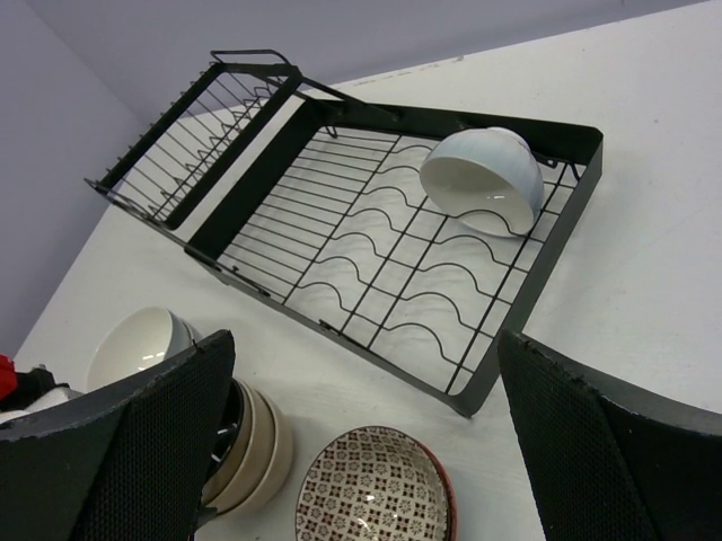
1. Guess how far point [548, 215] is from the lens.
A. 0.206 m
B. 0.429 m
B
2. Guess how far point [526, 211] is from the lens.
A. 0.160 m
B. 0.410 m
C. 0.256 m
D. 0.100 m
B
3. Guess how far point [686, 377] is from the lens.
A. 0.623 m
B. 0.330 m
B
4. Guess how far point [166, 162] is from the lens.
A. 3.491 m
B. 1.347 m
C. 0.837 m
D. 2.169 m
C
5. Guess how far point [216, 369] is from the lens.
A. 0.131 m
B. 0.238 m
A
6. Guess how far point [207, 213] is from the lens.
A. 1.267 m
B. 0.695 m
B
